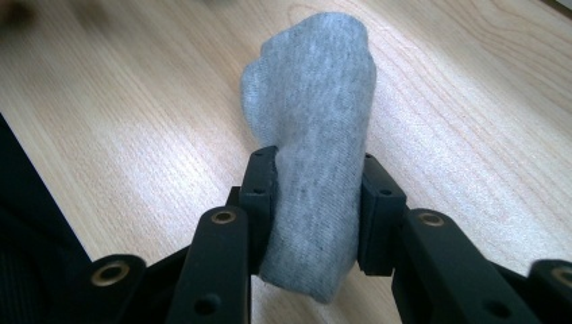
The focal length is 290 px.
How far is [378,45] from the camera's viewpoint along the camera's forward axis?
0.419 ft

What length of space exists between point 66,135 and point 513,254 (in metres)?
0.19

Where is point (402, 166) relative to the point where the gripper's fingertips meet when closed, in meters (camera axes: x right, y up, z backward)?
(0.037, 0.005, -0.003)

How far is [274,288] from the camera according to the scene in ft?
0.37

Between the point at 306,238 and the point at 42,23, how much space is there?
0.589 feet

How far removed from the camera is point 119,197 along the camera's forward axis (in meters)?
0.13

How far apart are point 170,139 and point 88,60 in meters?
0.06

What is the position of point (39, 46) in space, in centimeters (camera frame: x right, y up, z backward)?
(-12.6, 5.9, -14.9)

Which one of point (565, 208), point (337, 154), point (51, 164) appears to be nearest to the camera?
point (337, 154)

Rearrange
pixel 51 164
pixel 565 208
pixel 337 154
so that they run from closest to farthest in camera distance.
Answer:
1. pixel 337 154
2. pixel 565 208
3. pixel 51 164

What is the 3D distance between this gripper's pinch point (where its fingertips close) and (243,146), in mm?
32

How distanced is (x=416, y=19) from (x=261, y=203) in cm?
11.2

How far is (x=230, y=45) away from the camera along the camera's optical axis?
0.14 m

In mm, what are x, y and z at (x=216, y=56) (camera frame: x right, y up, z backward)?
(-32, 49, -136)

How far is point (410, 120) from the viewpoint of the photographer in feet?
0.39

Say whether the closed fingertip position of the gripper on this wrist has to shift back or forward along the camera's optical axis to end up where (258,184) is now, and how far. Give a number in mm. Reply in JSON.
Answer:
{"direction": "back", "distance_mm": 38}

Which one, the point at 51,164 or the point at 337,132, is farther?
the point at 51,164

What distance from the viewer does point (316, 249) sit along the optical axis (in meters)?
0.07

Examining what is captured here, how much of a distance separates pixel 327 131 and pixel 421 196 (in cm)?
6.3

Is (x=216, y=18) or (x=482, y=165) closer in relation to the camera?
(x=482, y=165)

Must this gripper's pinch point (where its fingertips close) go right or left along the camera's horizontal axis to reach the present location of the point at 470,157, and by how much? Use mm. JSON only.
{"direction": "right", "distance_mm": 63}

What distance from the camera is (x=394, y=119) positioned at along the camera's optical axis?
4.72 inches

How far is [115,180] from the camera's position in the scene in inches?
5.05

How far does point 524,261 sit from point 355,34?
3.91 inches

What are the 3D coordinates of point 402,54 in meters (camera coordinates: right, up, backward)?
(0.050, 0.046, -0.125)

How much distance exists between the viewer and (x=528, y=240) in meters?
0.10
